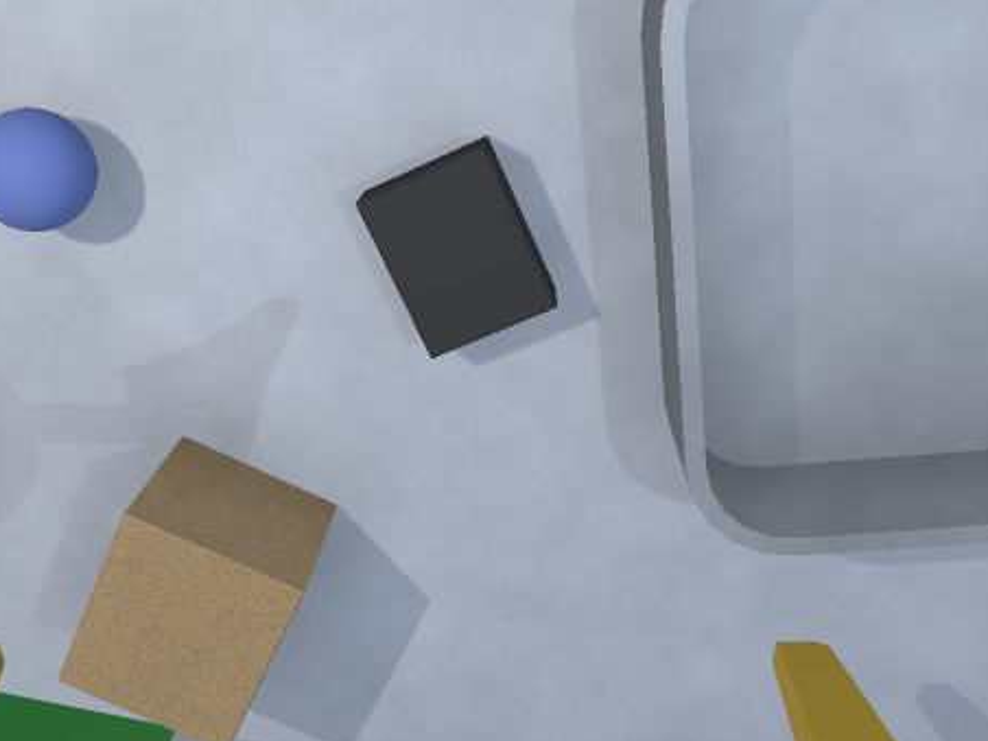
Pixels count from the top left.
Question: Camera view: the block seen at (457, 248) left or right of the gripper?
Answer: right

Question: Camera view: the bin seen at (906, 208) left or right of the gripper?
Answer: right

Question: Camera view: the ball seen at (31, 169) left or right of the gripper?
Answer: left

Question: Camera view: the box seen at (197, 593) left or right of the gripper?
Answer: left

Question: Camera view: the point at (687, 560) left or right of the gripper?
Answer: right

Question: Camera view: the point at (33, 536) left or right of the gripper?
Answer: left

